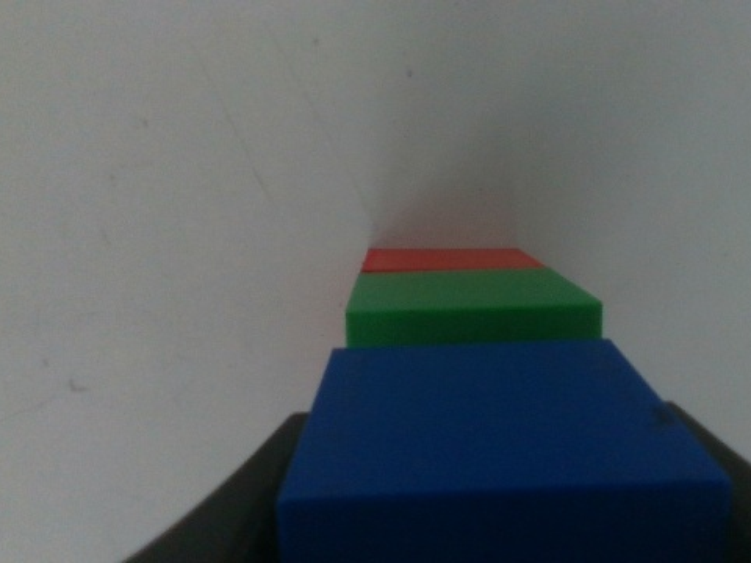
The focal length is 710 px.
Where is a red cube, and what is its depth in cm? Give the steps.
Position in the image: (448, 260)
Edge pixels: (365, 261), (537, 261)
Span in pixels = 537 - 365 = 172 px
Physical span: about 5.3 cm
Depth = focal length * physical span / span in pixels = 710 * 5.3 / 172 = 21.9 cm
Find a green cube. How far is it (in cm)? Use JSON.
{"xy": [474, 305], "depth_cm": 15.9}
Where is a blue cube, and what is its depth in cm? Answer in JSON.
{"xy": [499, 454], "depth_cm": 10.0}
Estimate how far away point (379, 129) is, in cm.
22.6
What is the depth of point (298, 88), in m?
0.221
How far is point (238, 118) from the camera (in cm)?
22.1
